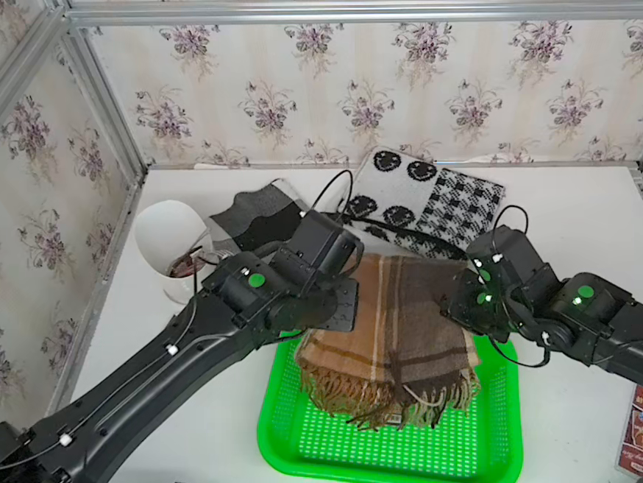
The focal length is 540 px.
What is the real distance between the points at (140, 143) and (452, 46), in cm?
72.3
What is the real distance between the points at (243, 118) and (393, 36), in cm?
37.3
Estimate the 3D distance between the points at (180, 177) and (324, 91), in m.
0.400
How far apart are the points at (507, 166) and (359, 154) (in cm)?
35.0
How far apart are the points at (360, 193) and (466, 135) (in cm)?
29.2
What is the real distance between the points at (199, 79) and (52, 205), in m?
0.363
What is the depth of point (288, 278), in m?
0.558
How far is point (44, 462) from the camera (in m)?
0.396
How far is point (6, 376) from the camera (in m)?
0.840
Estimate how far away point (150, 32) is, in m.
1.014
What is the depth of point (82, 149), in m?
1.066
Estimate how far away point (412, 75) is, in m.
1.111
